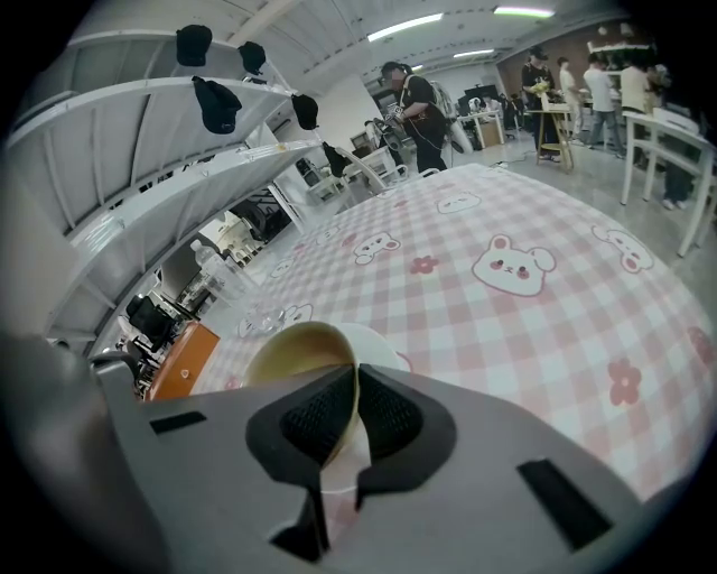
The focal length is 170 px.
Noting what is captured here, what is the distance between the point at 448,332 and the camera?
132 millimetres

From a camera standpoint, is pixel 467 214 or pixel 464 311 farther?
pixel 467 214

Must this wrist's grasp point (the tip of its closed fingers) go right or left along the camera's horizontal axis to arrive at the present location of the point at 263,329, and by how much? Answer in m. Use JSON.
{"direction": "left", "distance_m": 0.158}

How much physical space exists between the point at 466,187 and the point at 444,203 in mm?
75

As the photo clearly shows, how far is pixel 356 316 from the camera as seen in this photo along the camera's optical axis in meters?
0.198

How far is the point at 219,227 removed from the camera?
9.196 ft

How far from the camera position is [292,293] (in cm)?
32.3

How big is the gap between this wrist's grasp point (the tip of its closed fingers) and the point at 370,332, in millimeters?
58

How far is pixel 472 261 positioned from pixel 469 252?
1.6 cm

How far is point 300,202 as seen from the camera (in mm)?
1416

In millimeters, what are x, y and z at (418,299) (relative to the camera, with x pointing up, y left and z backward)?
(-17, -61, -171)

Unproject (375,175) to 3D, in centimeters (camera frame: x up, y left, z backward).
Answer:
(57.1, -8.4, -80.0)

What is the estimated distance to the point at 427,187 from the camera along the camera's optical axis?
14.55 inches

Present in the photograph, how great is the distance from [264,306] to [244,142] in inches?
64.09

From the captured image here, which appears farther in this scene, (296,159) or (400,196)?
(296,159)

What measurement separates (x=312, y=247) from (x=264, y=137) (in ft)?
4.584

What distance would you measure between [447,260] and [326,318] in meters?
0.170

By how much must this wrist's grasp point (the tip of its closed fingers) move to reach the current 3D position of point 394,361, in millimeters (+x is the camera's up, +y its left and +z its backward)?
(-11, -36, -23)

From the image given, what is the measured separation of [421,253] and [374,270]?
0.070m

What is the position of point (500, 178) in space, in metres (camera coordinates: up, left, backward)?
(0.213, -0.284, -0.250)

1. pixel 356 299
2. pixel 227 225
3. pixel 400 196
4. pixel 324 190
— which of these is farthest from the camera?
pixel 227 225

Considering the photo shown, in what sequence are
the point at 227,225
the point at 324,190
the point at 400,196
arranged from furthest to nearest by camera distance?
the point at 227,225
the point at 324,190
the point at 400,196

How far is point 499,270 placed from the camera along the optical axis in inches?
5.60

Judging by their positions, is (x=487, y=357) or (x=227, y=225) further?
(x=227, y=225)

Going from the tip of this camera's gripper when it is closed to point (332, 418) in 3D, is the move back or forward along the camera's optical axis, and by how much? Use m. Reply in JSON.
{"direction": "back", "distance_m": 0.028}

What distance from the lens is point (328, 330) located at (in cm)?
12.9

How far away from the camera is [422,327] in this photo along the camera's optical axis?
147 millimetres
